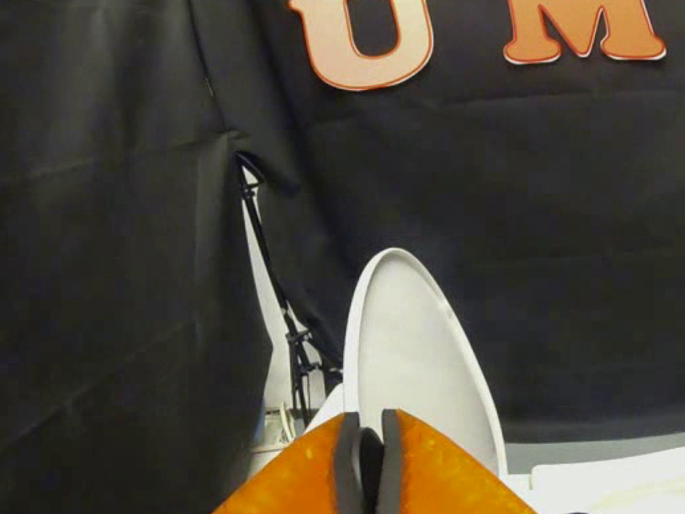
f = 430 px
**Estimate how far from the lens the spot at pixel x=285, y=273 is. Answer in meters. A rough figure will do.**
1.35 meters

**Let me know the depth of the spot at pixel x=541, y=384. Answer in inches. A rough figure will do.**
47 inches

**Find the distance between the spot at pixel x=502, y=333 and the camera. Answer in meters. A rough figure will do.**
1.17 meters

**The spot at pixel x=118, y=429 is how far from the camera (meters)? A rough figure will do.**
0.75 meters

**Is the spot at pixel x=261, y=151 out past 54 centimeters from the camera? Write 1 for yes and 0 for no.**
1

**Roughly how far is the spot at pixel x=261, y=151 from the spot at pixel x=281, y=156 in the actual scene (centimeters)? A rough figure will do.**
6 centimeters

